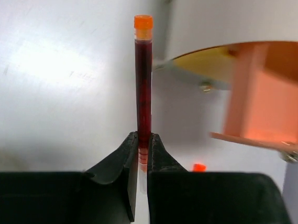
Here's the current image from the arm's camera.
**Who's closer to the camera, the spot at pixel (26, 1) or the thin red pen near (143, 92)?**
the thin red pen near (143, 92)

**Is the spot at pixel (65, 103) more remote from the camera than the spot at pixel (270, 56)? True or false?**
true

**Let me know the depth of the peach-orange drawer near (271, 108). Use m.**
~0.271 metres

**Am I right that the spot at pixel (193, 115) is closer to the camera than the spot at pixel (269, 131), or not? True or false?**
false

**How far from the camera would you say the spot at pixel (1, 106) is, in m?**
~0.264 metres

